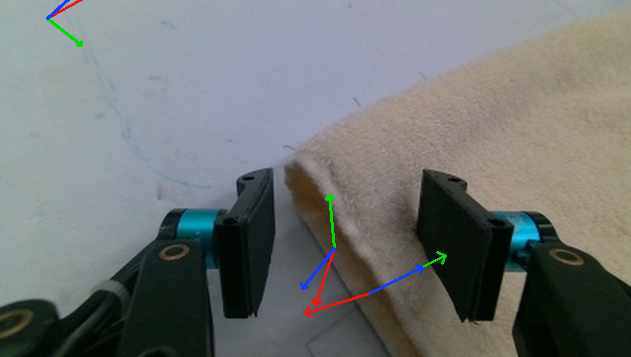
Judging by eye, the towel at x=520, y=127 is 5.6 inches from the camera.
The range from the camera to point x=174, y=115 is 4.9 inches.
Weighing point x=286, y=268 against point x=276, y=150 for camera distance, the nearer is point x=286, y=268.
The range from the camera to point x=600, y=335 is 1.9 inches.
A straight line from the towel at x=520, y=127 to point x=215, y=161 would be 5.1 inches long.
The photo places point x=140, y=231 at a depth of 4.0 inches.
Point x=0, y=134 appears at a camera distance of 4.4 inches.
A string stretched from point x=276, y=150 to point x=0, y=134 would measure 3.7 inches.
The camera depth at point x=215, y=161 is 4.7 inches.
